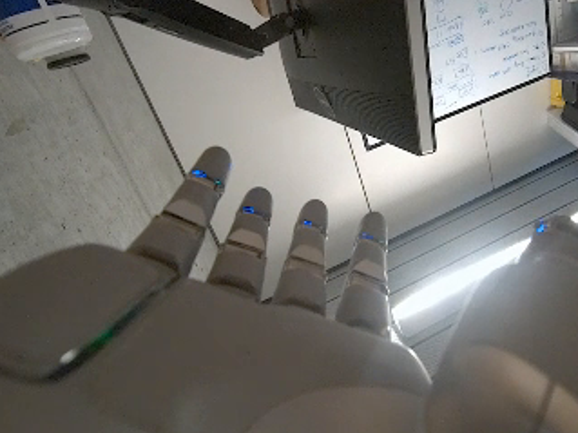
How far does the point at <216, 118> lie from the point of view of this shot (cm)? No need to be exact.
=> 213 cm
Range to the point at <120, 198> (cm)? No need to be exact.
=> 132 cm
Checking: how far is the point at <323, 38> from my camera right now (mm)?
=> 672 mm
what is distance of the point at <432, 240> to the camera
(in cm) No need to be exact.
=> 230 cm
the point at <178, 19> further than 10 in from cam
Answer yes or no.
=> yes
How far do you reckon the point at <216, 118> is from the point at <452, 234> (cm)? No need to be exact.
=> 144 cm
